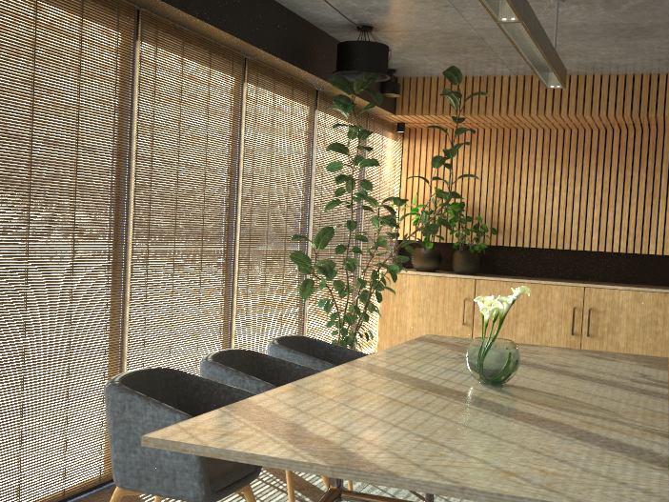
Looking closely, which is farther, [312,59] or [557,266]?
[557,266]

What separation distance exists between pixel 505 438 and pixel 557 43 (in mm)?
5151

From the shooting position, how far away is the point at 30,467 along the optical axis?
474 centimetres

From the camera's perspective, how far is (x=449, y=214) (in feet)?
34.7

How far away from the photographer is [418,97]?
9.56m

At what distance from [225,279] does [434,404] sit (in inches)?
128

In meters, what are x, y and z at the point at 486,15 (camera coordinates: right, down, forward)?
(1.22, -1.88, 6.79)

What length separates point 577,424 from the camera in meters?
3.67

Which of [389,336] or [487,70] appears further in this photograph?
[389,336]

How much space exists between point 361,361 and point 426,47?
13.0ft

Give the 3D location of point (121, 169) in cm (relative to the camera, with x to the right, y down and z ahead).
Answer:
(-134, -52, 537)

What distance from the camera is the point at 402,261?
8.31 metres

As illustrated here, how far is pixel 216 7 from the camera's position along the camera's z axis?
231 inches

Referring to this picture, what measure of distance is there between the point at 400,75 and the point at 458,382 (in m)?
5.66

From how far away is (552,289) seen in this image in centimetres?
953

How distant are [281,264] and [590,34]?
3329 millimetres

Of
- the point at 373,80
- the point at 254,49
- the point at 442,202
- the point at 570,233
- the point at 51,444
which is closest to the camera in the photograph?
the point at 51,444

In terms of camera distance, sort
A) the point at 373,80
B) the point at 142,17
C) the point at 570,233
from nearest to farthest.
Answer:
the point at 142,17
the point at 373,80
the point at 570,233

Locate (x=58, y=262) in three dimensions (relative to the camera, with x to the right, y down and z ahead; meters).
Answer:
(-1.58, 0.07, 4.87)

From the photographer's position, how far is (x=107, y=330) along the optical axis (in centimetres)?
532

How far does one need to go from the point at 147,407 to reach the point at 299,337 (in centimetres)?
231

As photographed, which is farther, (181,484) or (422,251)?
(422,251)

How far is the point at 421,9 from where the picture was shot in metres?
6.70
